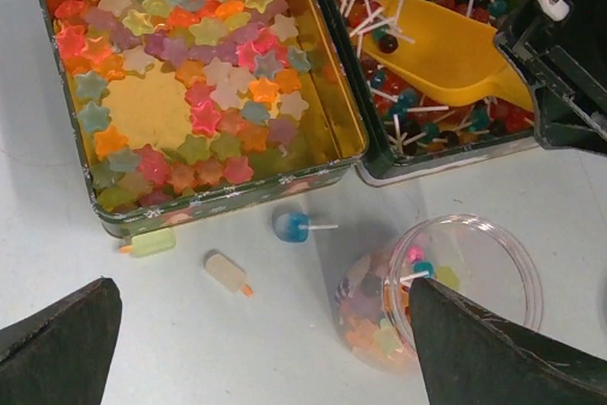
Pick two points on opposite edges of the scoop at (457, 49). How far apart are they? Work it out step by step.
Real size ≈ 6.3 cm
Edge pixels: (437, 101), (470, 19)
Apparent size = √((470 − 437)² + (101 − 19)²) = 88 px
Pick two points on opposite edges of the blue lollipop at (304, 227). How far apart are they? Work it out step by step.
Real size ≈ 4.4 cm
Edge pixels: (273, 227), (335, 227)
Apparent size = 335 − 273 = 62 px
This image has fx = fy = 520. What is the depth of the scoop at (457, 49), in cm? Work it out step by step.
Distance = focal length × real size / apparent size = 520 × 6.3 / 88 = 37.2 cm
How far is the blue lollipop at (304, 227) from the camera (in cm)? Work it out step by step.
Distance = focal length × real size / apparent size = 520 × 4.4 / 62 = 36.9 cm
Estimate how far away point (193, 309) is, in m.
0.33
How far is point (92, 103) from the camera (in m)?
0.34
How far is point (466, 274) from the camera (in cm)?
35.0
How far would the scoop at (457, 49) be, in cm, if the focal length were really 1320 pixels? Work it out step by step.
Distance = focal length × real size / apparent size = 1320 × 6.3 / 88 = 94.5 cm
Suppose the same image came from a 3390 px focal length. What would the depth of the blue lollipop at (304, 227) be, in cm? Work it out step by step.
Distance = focal length × real size / apparent size = 3390 × 4.4 / 62 = 240.6 cm
